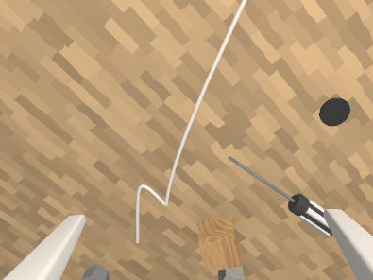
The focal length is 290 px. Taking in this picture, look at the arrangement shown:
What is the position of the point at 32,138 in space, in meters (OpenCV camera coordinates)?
(-0.140, -0.002, 0.264)

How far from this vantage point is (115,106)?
0.812 ft

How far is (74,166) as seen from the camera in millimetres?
274

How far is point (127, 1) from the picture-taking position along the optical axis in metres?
0.212

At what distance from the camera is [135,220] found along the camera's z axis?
11.80 inches

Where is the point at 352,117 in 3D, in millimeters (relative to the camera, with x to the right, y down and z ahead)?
(143, -19, 244)

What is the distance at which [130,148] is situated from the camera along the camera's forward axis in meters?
0.264

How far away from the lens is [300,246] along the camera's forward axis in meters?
0.307

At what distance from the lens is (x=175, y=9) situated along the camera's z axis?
0.213 m

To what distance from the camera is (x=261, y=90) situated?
237mm

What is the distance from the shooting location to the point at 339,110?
23.9 centimetres

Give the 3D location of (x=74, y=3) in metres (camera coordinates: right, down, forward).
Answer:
(-0.084, -0.102, 0.214)
